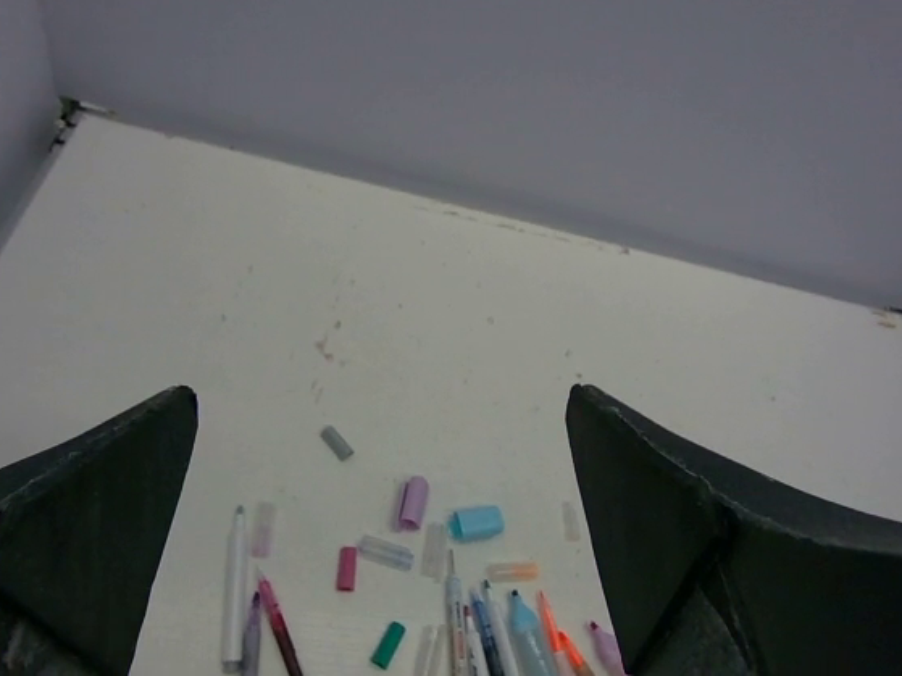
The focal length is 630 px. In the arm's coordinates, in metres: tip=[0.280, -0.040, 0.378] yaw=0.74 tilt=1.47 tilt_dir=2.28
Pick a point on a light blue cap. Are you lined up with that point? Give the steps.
Light blue cap: at (473, 523)
Spot straight below the gripper: (273, 628)
Offset right in the image ≈ 0.151 m
Offset up in the image ≈ 0.082 m
Image right, in the arm's axes = (cos(yaw), sin(yaw)) = (cos(0.74), sin(0.74)) = (0.738, 0.674)
Image up, in the arm's axes = (-sin(yaw), cos(yaw)) = (-0.674, 0.738)
Move = offset right · image right + offset up · image up = 0.151 · (0.738, 0.674) + 0.082 · (-0.674, 0.738) = (0.056, 0.162) m
New position = tip + move = (0.280, -0.040) + (0.056, 0.162) = (0.336, 0.122) m
Length of the move = √(0.056² + 0.162²) = 0.171 m
Lined up (within 0.02 m)? 0.171 ≥ 0.02, so no
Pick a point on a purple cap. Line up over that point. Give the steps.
Purple cap: at (417, 491)
Spot straight below the gripper: (273, 628)
Offset right in the image ≈ 0.102 m
Offset up in the image ≈ 0.104 m
Image right, in the arm's axes = (cos(yaw), sin(yaw)) = (cos(0.74), sin(0.74)) = (0.738, 0.674)
Image up, in the arm's axes = (-sin(yaw), cos(yaw)) = (-0.674, 0.738)
Move = offset right · image right + offset up · image up = 0.102 · (0.738, 0.674) + 0.104 · (-0.674, 0.738) = (0.005, 0.146) m
New position = tip + move = (0.280, -0.040) + (0.005, 0.146) = (0.285, 0.106) m
Length of the move = √(0.005² + 0.146²) = 0.146 m
Lined up to begin with (within 0.02 m)? 0.146 ≥ 0.02, so no
